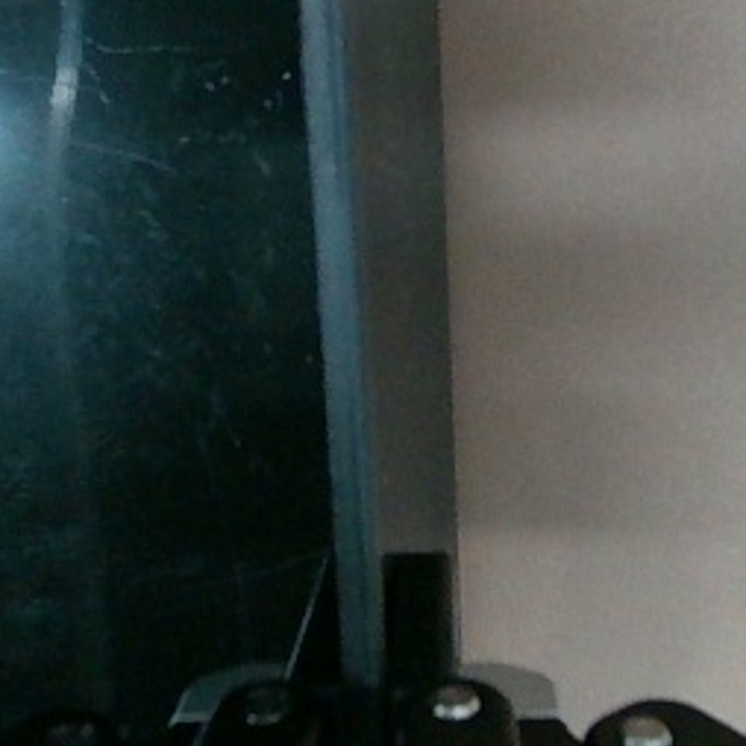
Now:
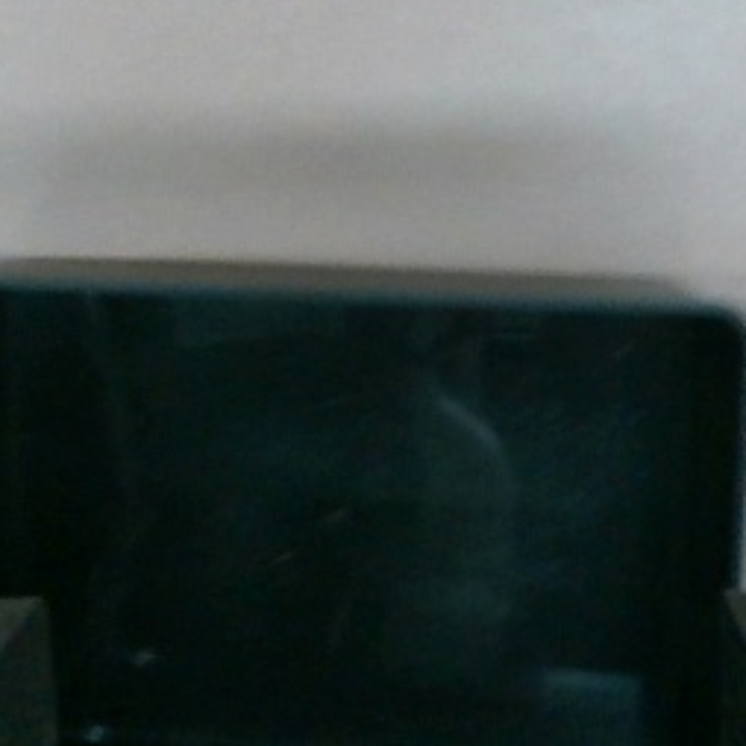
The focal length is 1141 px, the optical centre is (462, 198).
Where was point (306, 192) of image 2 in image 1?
out of view
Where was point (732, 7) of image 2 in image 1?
out of view
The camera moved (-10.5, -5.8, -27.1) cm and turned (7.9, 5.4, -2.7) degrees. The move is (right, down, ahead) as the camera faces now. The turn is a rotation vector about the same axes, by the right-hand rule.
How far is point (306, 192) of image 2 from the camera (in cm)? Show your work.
Match in image 1: out of view, so can't triangulate
Depth ≈ 49.0 cm
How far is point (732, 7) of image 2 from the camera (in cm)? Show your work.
Match in image 1: out of view, so can't triangulate
Depth ≈ 47.0 cm
